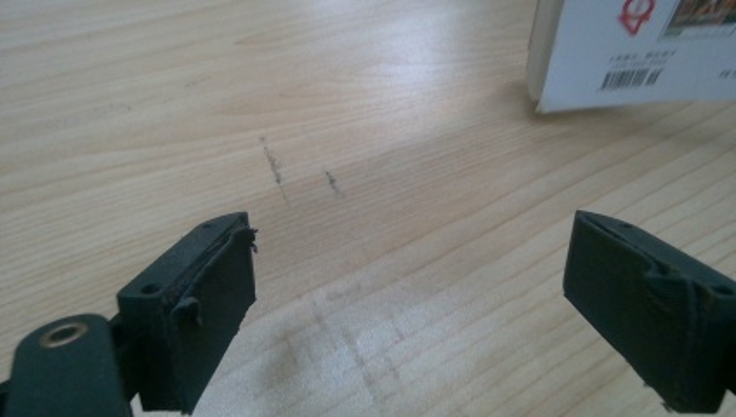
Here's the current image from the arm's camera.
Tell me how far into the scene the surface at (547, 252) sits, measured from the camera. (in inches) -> roughly 5.9 in
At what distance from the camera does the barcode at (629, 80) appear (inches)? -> roughly 6.8 in
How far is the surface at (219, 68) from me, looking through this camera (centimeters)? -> roughly 20.8 cm
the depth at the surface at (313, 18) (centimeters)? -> roughly 23.9 cm
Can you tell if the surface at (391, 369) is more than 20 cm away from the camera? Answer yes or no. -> no
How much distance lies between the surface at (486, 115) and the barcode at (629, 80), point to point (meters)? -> roughly 0.064 m
